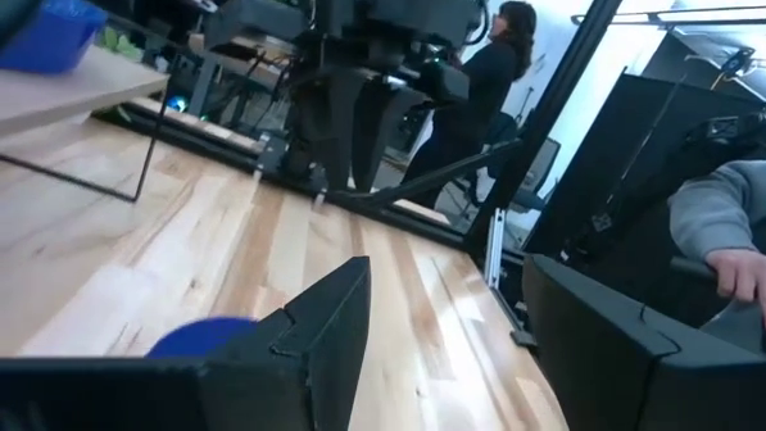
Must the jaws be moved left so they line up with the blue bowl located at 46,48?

Yes.

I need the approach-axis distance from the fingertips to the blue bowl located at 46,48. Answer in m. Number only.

0.202

